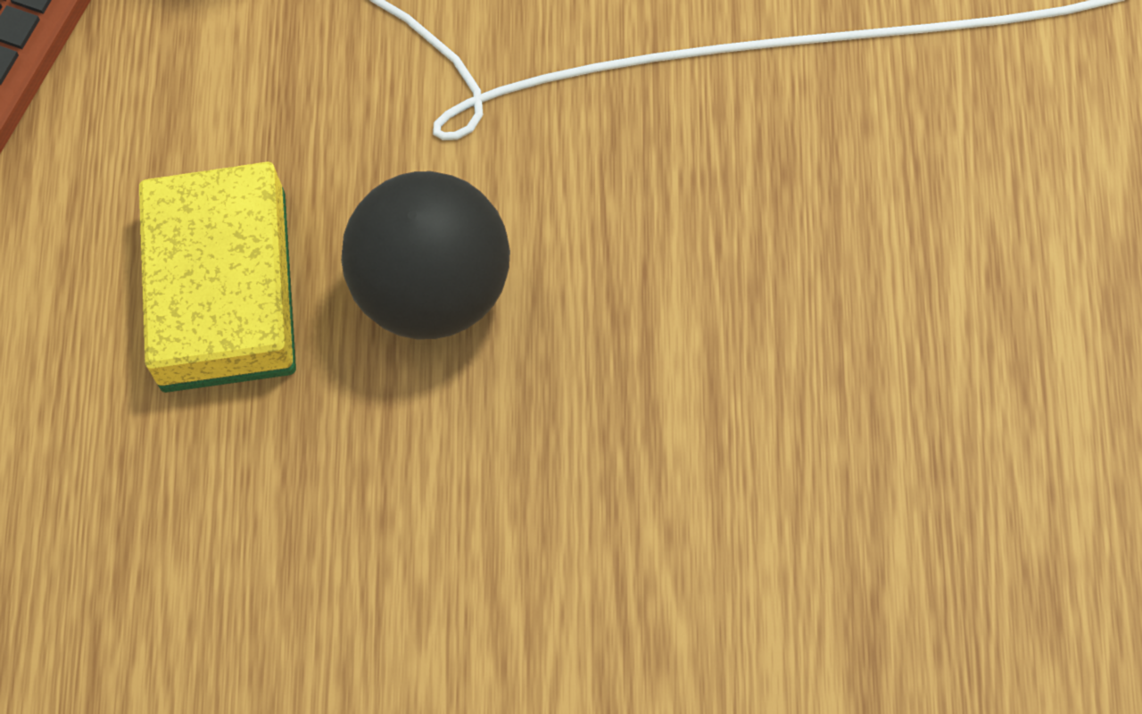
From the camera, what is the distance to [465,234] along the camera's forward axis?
1.026m

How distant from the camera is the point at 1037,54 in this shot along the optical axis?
110.1 centimetres

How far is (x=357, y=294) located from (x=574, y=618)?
0.152m

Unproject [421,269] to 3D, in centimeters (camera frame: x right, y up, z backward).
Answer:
(-5.7, 3.4, -102.1)

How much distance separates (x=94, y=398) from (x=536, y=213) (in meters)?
0.195

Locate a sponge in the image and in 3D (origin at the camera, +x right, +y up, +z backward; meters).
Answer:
(216,278), at (-0.142, 0.032, -1.068)

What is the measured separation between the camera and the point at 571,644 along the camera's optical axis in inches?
39.88

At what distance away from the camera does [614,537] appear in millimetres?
1030

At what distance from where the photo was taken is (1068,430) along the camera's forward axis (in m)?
1.028

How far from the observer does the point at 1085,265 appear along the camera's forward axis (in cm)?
105.8

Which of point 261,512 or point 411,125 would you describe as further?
point 411,125

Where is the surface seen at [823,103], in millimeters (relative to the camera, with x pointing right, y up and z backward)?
(105, 105, -1102)

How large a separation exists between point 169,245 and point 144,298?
0.081 ft

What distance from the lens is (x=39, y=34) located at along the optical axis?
1143 millimetres

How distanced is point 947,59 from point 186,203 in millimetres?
320

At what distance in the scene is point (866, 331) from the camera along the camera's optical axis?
105.6 cm

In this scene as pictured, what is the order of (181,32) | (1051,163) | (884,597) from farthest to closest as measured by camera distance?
(181,32) → (1051,163) → (884,597)

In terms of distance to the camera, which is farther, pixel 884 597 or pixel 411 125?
pixel 411 125
